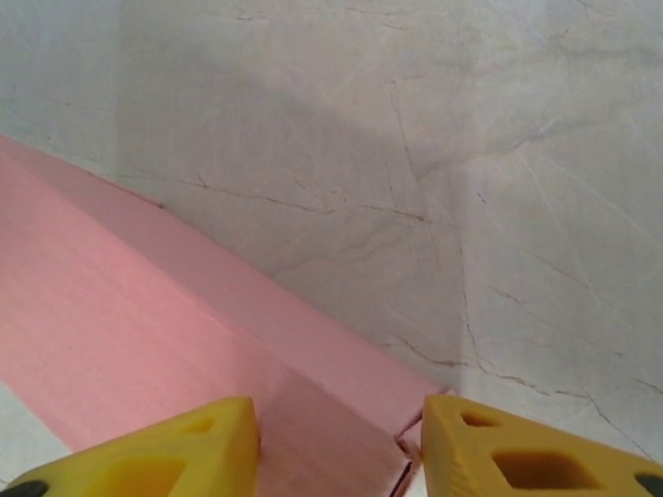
Who is nearer to the camera, the spot at (604, 413) or the spot at (179, 71)?
The closer one is the spot at (604, 413).

Is it more than 0.38 m from the camera to the spot at (559, 245)? Write 1 for yes and 0 for no.
0

Which is more close to camera, the spot at (525, 8) or the spot at (15, 88)?
The spot at (525, 8) is nearer the lens.

Depth of the spot at (19, 245) from the viewer?
Around 0.118 m.

What's the camera's distance to the spot at (497, 141)?
Somewhere near 0.193 m.

I'd like to know the distance between the spot at (19, 245) and the spot at (15, 88).
Around 0.203 m, point to point.

